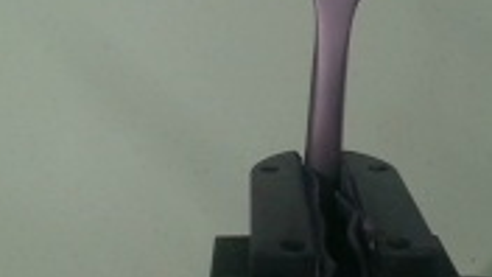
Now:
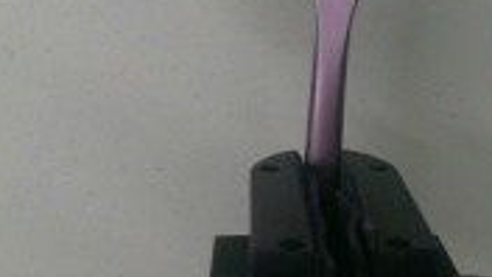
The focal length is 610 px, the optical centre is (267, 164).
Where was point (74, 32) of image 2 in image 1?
[155, 41]
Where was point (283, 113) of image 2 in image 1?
[283, 119]
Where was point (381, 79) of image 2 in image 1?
[349, 110]
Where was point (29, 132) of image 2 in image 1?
[102, 100]
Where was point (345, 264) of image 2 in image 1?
on the gripper
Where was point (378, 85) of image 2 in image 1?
[347, 113]
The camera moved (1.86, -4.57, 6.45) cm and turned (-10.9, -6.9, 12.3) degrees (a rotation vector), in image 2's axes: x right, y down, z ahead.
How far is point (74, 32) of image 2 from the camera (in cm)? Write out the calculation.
Same point in image 1: (155, 41)
Lens distortion: small
Corrected for the turn = (155, 41) rotated by (10.9, 6.9, -12.3) degrees = (188, -61)
Parallax in x = 188 - 74 = 114 px
Pixels from centre = 188 - 267 = -79 px
Depth = (focal length * move right - pixels from centre * move ahead) / parallax = (610 * 1.86 - (-79) * 6.45) / 114 = (1134.6 - (-509.55)) / 114 = 1644.15 / 114 = 14.4 cm
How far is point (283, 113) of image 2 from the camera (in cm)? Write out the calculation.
Same point in image 1: (283, 119)
Lens distortion: small
Corrected for the turn = (283, 119) rotated by (10.9, 6.9, -12.3) degrees = (335, -12)
Parallax in y = -12 - 113 = -125 px
Pixels from centre = -12 - 164 = -176 px
Depth = (focal length * move down - pixels from centre * move ahead) / parallax = (610 * (-4.57) - (-176) * 6.45) / (-125) = (-2787.7 - (-1135.2)) / (-125) = -1652.5 / (-125) = 13.2 cm
